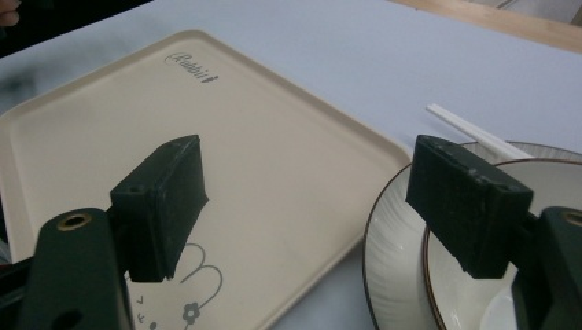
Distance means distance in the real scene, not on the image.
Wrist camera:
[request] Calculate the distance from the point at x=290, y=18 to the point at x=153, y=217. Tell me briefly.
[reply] ~0.425 metres
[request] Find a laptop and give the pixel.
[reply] No laptop in view, so I can't say.
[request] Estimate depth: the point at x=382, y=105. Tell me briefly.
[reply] Approximately 0.275 metres.
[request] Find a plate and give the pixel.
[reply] x=394, y=261
